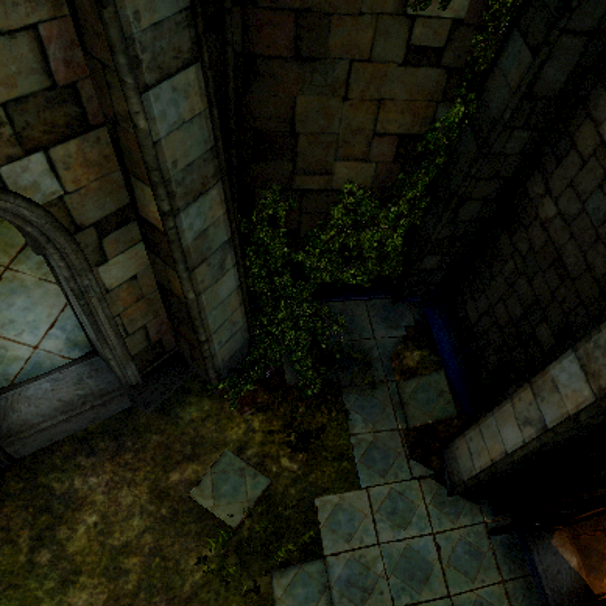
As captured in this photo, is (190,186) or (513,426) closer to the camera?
(190,186)

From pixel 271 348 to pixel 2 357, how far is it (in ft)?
12.5

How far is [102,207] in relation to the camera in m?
5.25

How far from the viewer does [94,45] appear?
4184 mm

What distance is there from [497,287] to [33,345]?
684 cm

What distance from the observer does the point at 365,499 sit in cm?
669

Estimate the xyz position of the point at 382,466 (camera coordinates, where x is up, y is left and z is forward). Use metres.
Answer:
(-2.41, -1.18, 6.96)

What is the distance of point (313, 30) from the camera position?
18.8 ft

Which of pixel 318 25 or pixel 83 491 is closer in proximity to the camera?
pixel 318 25

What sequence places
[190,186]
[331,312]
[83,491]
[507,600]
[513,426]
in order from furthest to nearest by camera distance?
[331,312] → [83,491] → [507,600] → [513,426] → [190,186]

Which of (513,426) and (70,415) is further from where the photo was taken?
(70,415)

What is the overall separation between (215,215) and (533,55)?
12.3 feet

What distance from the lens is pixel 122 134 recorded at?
186 inches

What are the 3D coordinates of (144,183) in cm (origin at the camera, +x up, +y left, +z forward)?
(106, 143, 501)

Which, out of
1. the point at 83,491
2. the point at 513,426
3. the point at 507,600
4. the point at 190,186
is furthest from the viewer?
the point at 83,491

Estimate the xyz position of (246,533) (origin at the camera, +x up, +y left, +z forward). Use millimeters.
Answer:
(-3124, 739, 6476)

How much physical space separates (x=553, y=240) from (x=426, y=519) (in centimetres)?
411

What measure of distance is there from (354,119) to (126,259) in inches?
127

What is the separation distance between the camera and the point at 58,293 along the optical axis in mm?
8329

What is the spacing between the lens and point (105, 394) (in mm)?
7128

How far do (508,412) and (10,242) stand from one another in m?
8.09

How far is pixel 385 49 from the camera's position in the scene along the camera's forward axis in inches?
235

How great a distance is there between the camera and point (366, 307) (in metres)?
8.58
